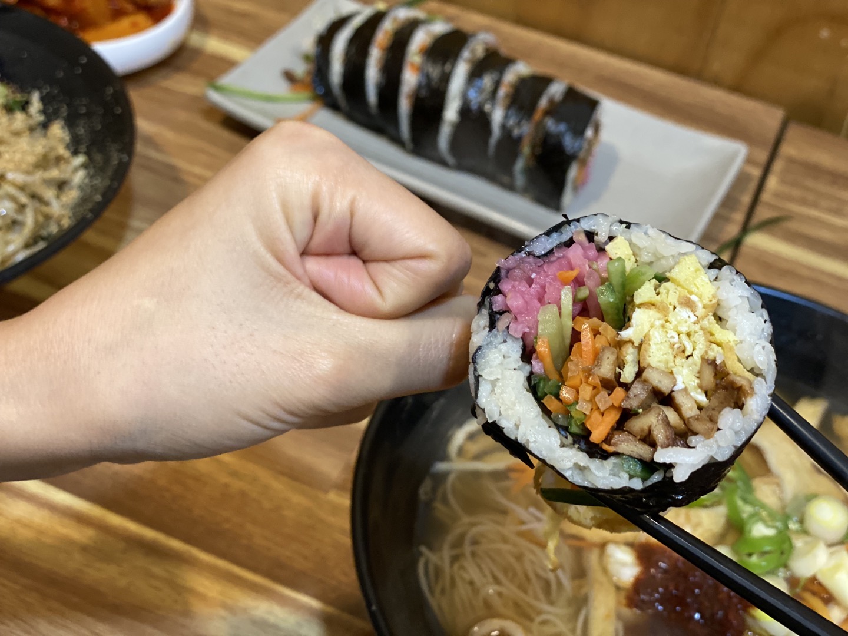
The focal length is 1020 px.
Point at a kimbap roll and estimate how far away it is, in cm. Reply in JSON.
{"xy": [622, 360], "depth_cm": 20.9}
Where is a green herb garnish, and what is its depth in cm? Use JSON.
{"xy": [262, 95], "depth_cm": 44.4}
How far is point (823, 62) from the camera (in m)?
0.446
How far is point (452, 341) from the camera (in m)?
0.237
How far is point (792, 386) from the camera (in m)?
0.300
